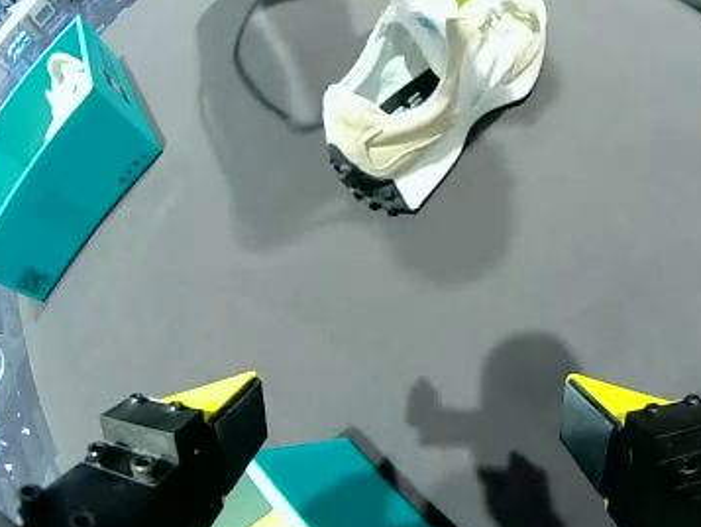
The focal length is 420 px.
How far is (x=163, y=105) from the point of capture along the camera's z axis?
0.529m

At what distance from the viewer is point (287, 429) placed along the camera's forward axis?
32.1cm

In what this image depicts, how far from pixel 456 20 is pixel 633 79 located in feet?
0.680

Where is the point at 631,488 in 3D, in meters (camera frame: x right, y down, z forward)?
(0.054, 0.049, 0.062)

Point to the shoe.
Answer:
(436,87)

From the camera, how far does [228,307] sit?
37.8cm

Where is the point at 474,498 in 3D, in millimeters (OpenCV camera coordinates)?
(81, 173, 258)

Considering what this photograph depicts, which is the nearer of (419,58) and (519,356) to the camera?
(519,356)

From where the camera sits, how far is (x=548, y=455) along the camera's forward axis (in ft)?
0.820

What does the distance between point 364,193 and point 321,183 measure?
0.175 feet

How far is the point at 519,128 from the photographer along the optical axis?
1.110 ft

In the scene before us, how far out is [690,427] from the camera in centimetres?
5.8

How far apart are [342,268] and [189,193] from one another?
0.217m

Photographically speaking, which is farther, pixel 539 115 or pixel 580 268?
pixel 539 115

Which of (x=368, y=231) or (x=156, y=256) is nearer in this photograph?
(x=368, y=231)

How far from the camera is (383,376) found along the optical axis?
1.020 ft

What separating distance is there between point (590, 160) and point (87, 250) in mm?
599

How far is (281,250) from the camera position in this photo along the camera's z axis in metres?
0.378
